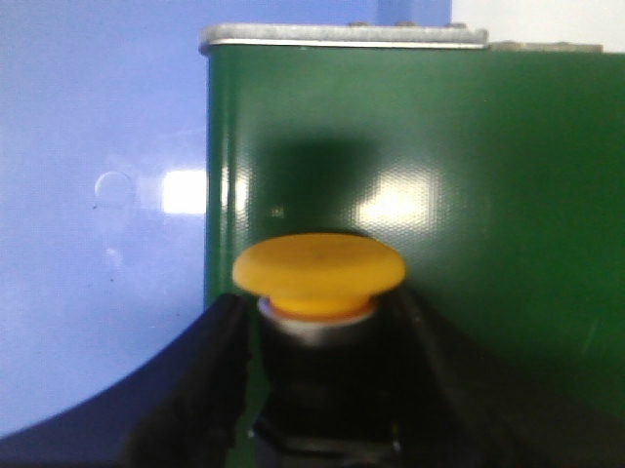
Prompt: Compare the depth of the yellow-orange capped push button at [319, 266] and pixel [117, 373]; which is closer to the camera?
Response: Going with the yellow-orange capped push button at [319, 266].

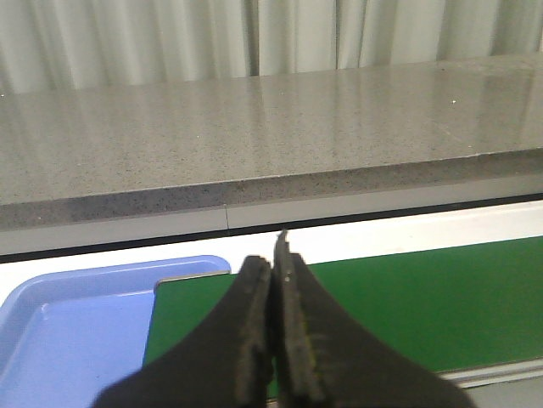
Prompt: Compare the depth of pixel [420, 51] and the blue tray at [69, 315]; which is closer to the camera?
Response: Going with the blue tray at [69, 315].

